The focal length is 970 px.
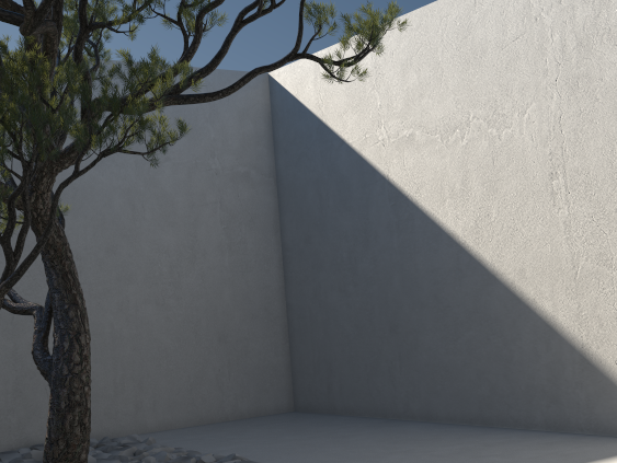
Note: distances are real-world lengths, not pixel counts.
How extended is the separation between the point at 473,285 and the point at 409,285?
1.91 feet

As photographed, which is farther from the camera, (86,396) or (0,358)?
(0,358)

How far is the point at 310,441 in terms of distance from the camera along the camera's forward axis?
5977 millimetres

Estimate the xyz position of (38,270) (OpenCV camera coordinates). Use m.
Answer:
(-1.86, 0.27, 6.58)

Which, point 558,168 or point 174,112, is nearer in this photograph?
point 558,168

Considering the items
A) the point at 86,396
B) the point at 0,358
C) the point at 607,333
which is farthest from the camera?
the point at 0,358

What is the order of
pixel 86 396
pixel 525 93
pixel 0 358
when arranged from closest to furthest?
pixel 86 396 → pixel 525 93 → pixel 0 358

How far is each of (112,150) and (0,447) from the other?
398cm

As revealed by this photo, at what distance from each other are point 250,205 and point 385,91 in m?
1.52

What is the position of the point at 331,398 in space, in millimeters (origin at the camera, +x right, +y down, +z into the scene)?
(173, 1276, 7376)

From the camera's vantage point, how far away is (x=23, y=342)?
6.45 meters

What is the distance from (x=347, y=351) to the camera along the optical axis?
7212 millimetres

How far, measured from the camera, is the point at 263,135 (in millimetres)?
7863

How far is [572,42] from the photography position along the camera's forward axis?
5.63 metres

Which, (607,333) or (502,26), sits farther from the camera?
(502,26)

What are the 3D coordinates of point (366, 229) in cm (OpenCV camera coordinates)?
(41, -1, 703)

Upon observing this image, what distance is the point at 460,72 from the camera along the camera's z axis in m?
6.29

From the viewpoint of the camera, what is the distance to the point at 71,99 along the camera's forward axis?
154 inches

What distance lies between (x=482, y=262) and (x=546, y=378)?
32.5 inches

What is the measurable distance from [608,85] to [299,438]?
278 cm

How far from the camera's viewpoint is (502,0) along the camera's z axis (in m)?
6.02

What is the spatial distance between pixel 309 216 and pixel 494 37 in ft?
7.02

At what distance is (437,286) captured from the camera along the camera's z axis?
6478mm
